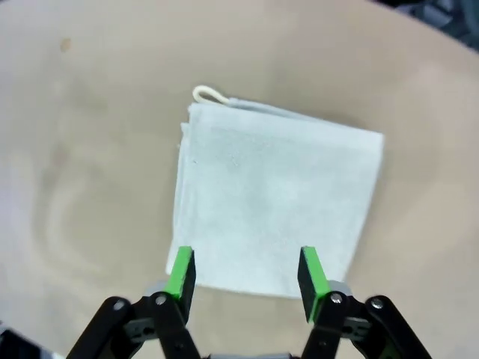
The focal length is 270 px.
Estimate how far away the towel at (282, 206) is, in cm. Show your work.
Actual size ≈ 20.1 cm
Endpoints: (177, 179), (362, 228)
Size in the image = sqrt((362 - 177)^2 + (228 - 179)^2) = 191 px
Distance = focal length * actual size / size in the image = 270 * 20.1 / 191 = 28.4 cm
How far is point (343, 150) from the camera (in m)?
0.256
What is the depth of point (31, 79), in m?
0.252
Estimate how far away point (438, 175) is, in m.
0.256
